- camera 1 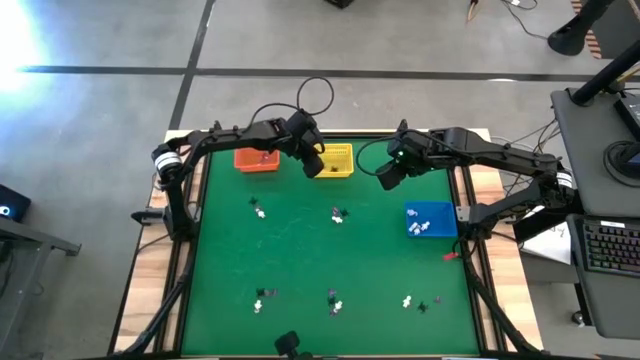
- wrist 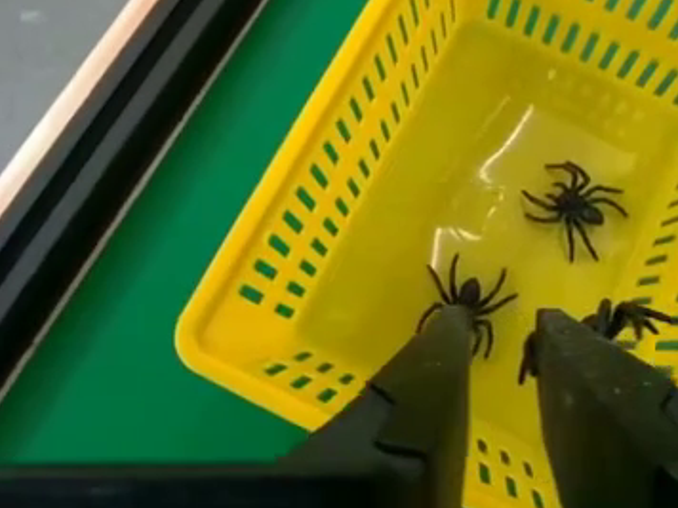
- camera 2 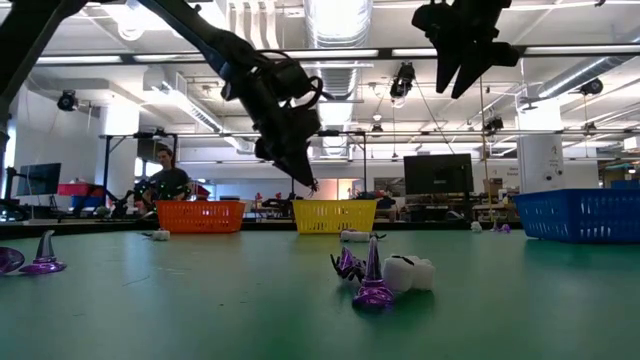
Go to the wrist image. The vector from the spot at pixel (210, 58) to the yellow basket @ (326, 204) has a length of 7.7cm.
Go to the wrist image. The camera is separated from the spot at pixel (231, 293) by 15.2cm.
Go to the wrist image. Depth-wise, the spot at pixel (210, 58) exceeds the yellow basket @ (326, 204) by 4.0cm.
